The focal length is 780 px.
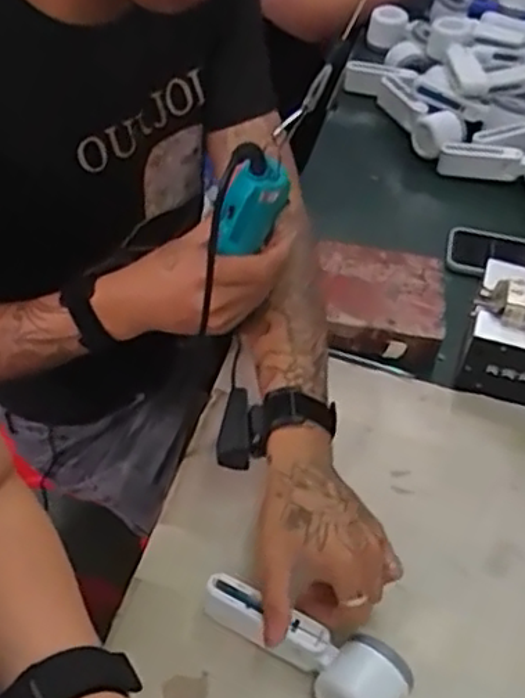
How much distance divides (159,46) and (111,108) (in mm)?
66

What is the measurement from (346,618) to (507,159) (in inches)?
25.94

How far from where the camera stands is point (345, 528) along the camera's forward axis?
23.09 inches

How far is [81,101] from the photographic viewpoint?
2.124 feet

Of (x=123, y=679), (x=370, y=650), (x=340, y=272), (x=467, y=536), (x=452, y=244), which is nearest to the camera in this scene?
(x=123, y=679)

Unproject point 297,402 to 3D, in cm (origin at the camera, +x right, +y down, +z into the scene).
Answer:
(2.8, 4.4, 64.2)

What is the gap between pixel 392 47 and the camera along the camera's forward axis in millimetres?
1175

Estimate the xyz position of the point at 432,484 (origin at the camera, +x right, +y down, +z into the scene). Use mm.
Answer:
(158, 127, 736)

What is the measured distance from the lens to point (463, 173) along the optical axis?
1.037m

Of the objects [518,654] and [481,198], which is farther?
[481,198]

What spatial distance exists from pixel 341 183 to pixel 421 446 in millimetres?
443

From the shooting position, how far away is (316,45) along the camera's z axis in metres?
1.218

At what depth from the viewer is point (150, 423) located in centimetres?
91.0

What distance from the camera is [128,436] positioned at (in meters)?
0.905

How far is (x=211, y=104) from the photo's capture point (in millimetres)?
718

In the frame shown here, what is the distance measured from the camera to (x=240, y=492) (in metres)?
0.695

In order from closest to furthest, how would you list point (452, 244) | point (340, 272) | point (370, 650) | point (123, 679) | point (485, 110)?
point (123, 679) < point (370, 650) < point (340, 272) < point (452, 244) < point (485, 110)

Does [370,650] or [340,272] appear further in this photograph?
[340,272]

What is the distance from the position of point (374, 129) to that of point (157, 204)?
0.461 m

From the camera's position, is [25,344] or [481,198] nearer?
[25,344]

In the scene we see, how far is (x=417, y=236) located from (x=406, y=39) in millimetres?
353

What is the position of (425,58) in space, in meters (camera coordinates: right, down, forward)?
(0.227, -0.406, 1.121)

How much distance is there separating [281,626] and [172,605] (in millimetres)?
104
